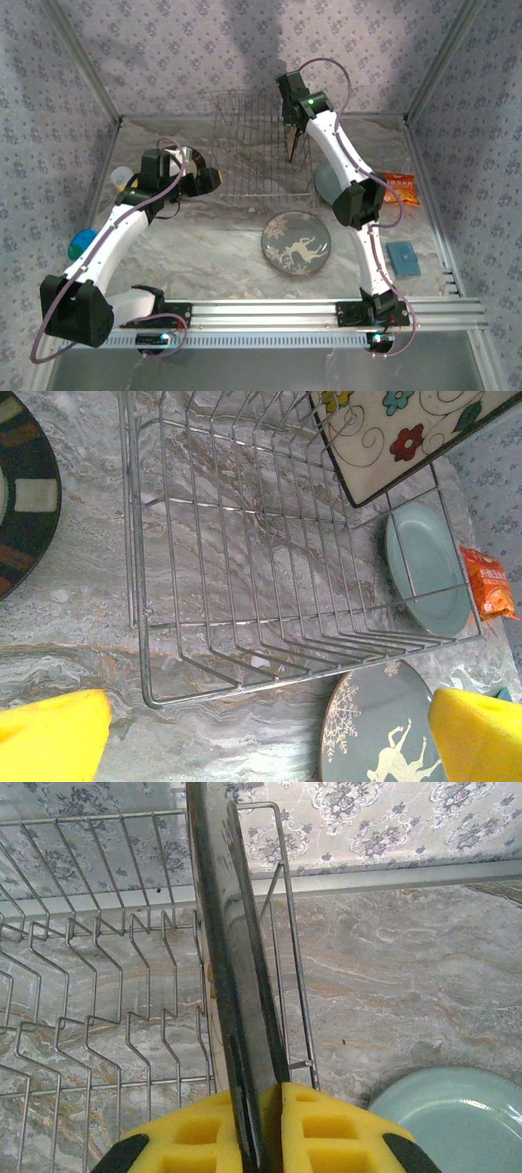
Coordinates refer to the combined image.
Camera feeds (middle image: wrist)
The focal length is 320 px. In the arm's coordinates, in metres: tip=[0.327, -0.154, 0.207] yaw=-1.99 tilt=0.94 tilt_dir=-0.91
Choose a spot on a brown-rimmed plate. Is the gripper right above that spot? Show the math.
Brown-rimmed plate: pixel (24, 497)
Where the gripper would land: (134, 704)
Gap right in the picture ≈ -0.098 m
Gap up in the picture ≈ 0.137 m
Picture right, in the arm's axes = (cos(yaw), sin(yaw)) = (cos(-1.99), sin(-1.99)) = (-0.407, -0.913)
Picture up, in the arm's axes = (-sin(yaw), cos(yaw)) = (0.913, -0.407)
Move = gap right × picture right + gap up × picture up = -0.098 × (-0.407, -0.913) + 0.137 × (0.913, -0.407) = (0.165, 0.034) m
Target = tip + move = (0.327, -0.154) + (0.165, 0.034) = (0.492, -0.120) m
Distance to move = √(0.165² + 0.034²) = 0.168 m
Lined up (within 0.02 m)? 0.168 ≥ 0.02, so no
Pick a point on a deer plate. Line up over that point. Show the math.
Deer plate: pixel (379, 734)
Where the gripper would land: (134, 704)
Gap right in the picture ≈ 0.272 m
Gap up in the picture ≈ -0.032 m
Picture right, in the arm's axes = (cos(yaw), sin(yaw)) = (cos(-1.99), sin(-1.99)) = (-0.407, -0.913)
Picture up, in the arm's axes = (-sin(yaw), cos(yaw)) = (0.913, -0.407)
Move = gap right × picture right + gap up × picture up = 0.272 × (-0.407, -0.913) + (-0.032) × (0.913, -0.407) = (-0.140, -0.235) m
Target = tip + move = (0.327, -0.154) + (-0.140, -0.235) = (0.187, -0.389) m
Distance to move = √((-0.140)² + (-0.235)²) = 0.274 m
Lined up before the move (within 0.02 m)? 0.274 ≥ 0.02, so no
